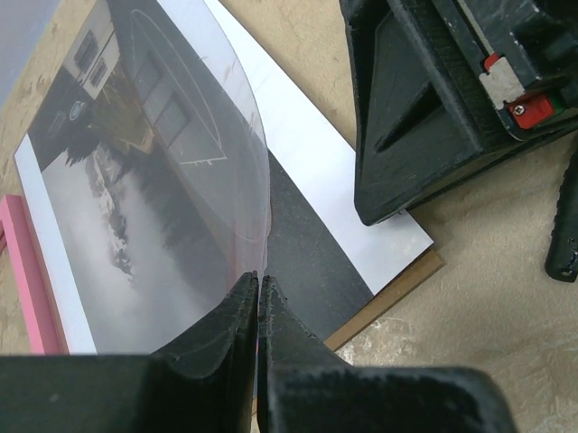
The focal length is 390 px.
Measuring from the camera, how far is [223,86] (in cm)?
26.0

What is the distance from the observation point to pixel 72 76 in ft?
1.29

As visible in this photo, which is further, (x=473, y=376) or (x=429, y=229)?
(x=429, y=229)

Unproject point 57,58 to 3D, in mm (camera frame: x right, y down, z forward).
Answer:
(-264, -181, 435)

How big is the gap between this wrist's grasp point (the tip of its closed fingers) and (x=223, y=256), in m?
0.10

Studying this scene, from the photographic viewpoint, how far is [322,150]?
8.24 inches

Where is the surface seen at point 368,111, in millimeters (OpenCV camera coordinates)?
(29, -38, 142)

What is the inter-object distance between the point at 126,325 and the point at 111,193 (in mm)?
112

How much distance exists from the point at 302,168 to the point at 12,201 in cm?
37.8

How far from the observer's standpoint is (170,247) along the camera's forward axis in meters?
0.27

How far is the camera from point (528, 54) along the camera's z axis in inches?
3.17

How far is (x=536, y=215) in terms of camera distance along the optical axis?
6.09 inches

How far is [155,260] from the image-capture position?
281 millimetres

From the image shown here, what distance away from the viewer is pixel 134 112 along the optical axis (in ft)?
1.06

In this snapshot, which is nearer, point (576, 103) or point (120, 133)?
point (576, 103)

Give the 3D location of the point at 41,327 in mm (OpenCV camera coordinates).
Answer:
(-228, 102, 349)

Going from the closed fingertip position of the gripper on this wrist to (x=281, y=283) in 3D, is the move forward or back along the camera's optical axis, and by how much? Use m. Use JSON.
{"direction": "forward", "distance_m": 0.068}

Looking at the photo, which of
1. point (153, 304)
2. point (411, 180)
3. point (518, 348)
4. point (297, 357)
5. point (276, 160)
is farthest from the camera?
point (153, 304)

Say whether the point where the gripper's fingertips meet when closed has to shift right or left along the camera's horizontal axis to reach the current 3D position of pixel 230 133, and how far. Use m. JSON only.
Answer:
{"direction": "left", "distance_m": 0.027}

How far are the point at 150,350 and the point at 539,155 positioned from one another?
260 mm

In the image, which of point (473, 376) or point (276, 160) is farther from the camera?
point (276, 160)

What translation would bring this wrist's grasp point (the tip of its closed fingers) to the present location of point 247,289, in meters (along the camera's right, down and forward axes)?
(-0.002, -0.003, -0.025)

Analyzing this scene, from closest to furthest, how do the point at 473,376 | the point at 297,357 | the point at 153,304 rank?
the point at 473,376
the point at 297,357
the point at 153,304

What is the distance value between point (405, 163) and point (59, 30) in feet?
1.56

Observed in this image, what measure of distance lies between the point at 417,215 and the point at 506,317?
0.06m

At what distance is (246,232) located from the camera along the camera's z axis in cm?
23.4

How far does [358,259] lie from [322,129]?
73 mm
